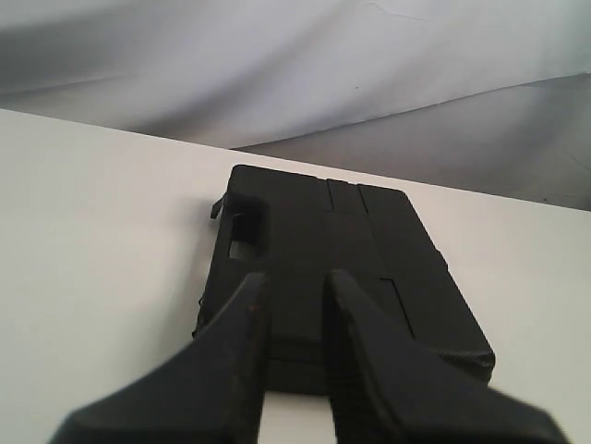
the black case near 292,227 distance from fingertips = 29.6 centimeters.
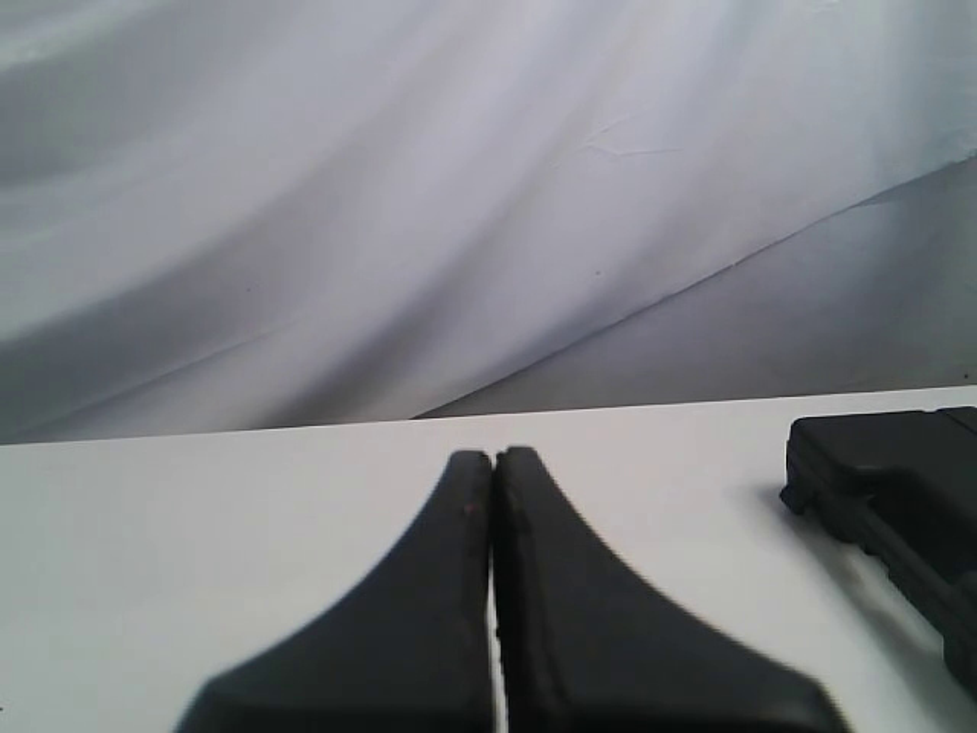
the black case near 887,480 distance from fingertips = 44.6 centimeters.
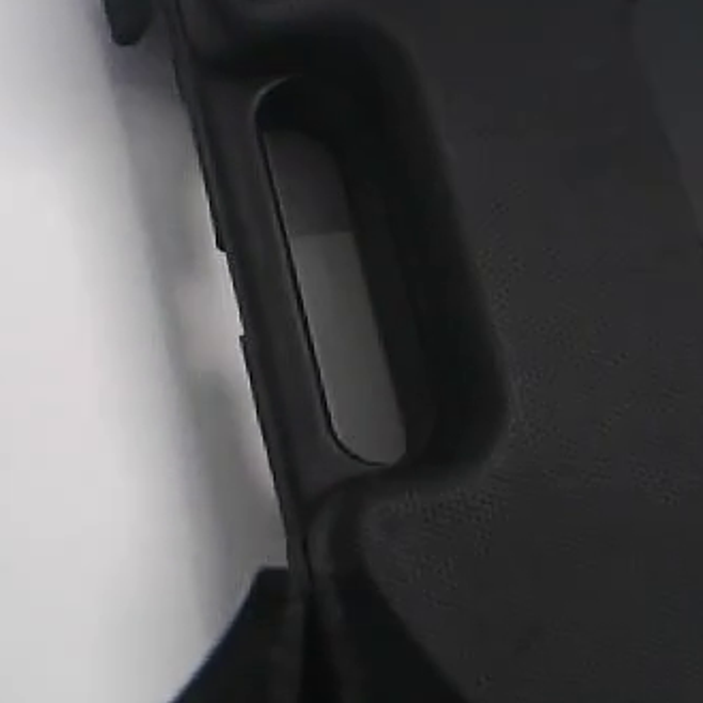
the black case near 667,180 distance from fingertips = 17.2 centimeters.
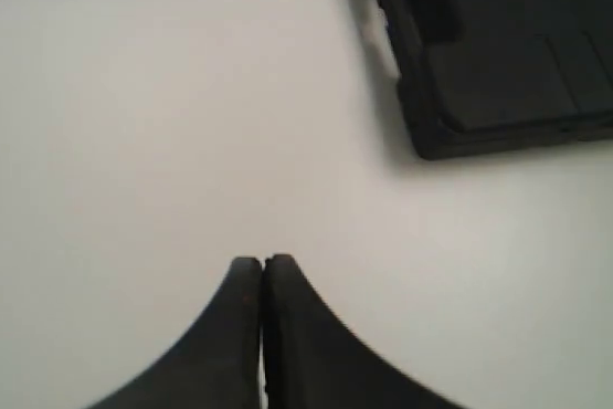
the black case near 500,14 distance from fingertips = 41.8 centimeters.
